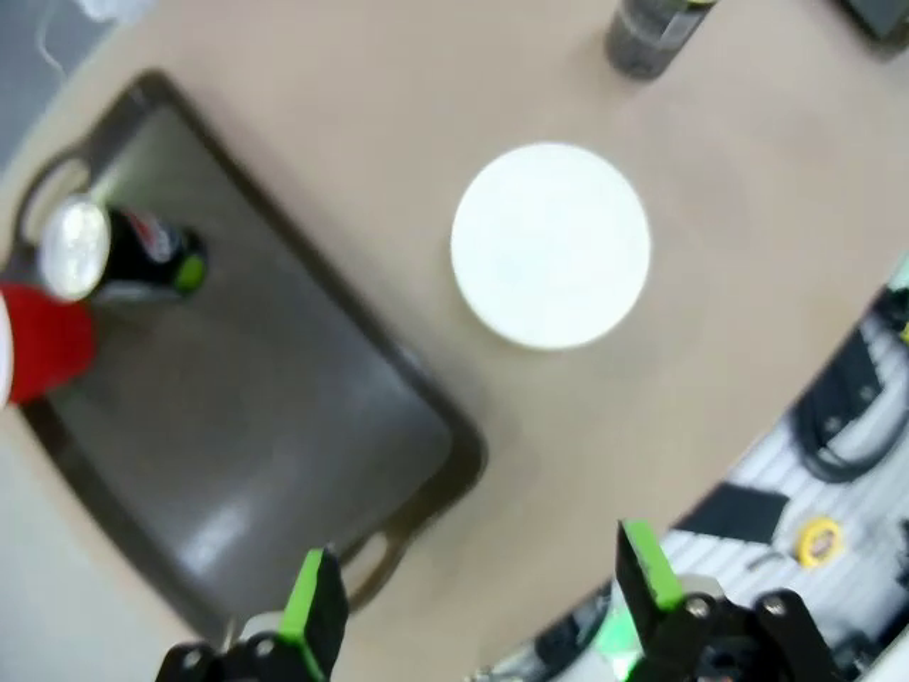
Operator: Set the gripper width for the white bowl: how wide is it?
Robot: Around 5 inches.
